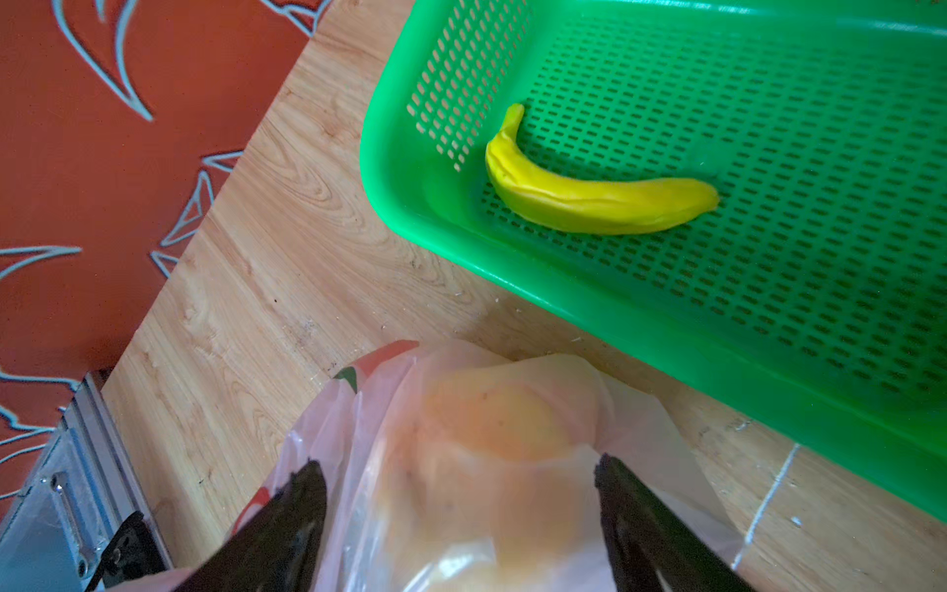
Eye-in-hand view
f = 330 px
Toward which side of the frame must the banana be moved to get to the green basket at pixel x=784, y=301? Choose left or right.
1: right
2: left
1

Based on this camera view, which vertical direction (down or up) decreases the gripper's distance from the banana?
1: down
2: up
2

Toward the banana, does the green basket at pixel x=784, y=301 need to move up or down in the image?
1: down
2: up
2

